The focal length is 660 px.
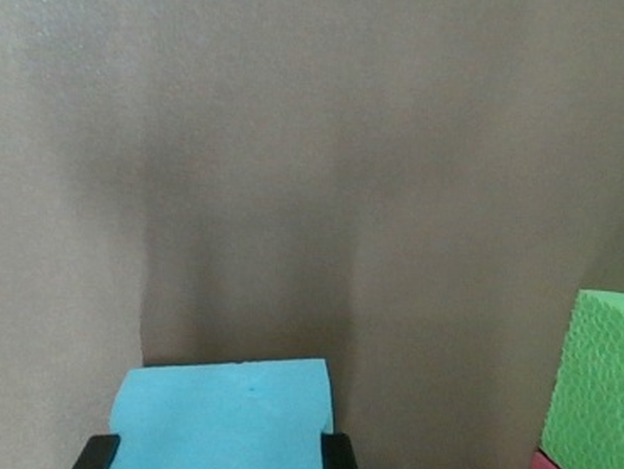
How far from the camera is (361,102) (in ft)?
0.657

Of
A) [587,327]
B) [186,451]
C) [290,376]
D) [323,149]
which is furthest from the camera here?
[587,327]

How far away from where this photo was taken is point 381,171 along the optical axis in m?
0.206

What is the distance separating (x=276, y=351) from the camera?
0.700 feet

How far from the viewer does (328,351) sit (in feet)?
0.712

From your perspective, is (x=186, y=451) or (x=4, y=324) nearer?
(x=186, y=451)

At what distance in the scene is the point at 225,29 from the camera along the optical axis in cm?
18.8

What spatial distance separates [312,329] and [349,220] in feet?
0.123

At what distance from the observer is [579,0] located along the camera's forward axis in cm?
20.6

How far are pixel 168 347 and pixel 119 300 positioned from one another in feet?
0.072

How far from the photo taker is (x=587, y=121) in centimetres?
21.6

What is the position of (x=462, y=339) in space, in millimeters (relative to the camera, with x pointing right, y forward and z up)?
(50, 225, -35)

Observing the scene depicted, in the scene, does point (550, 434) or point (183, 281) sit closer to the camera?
point (183, 281)

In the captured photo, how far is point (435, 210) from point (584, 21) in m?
0.074

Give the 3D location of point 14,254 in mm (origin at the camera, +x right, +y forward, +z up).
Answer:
(-90, 191, -6)

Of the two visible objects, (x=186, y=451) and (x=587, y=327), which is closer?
(x=186, y=451)

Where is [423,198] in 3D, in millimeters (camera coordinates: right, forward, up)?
(35, 211, 11)

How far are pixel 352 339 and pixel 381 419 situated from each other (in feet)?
0.104

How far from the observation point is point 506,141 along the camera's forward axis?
0.695 feet

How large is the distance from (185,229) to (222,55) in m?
0.053

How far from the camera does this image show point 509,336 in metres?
0.229

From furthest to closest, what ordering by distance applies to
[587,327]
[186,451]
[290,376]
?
1. [587,327]
2. [290,376]
3. [186,451]

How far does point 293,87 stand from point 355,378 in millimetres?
98
